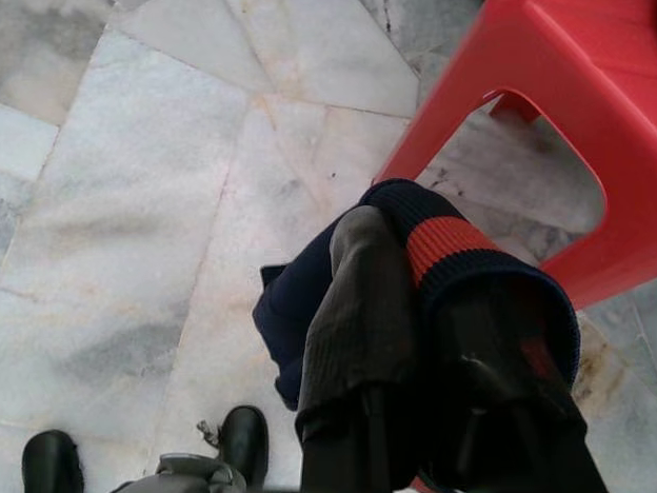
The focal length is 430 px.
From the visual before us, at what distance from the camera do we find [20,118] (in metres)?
0.78

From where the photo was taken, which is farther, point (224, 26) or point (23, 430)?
point (224, 26)

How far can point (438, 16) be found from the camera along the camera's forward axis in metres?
0.88

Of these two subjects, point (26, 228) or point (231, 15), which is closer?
point (26, 228)

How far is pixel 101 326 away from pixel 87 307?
0.04 metres

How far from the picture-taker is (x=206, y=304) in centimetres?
68.9

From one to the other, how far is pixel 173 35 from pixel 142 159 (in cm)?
27.6

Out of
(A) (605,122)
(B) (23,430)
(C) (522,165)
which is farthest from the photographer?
(C) (522,165)

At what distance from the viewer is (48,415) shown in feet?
2.09

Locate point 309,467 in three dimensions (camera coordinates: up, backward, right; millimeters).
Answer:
(-41, -80, -4)

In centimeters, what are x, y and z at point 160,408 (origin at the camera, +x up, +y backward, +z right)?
(-24.2, -64.4, -25.1)

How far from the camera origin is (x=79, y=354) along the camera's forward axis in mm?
661

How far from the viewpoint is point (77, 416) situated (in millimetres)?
638

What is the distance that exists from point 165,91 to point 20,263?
1.283 ft

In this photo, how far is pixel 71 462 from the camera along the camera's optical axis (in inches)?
24.07

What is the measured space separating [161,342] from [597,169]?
24.29 inches

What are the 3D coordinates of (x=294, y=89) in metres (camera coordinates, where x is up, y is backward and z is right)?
(0.303, -0.818, -0.065)

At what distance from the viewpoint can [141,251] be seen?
2.335ft

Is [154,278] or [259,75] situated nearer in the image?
[154,278]

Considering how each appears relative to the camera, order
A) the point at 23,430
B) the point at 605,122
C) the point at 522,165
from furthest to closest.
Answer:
1. the point at 522,165
2. the point at 23,430
3. the point at 605,122

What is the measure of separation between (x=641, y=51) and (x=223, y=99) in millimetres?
666

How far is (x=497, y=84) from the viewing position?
0.38 m

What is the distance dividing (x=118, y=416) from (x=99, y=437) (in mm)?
37
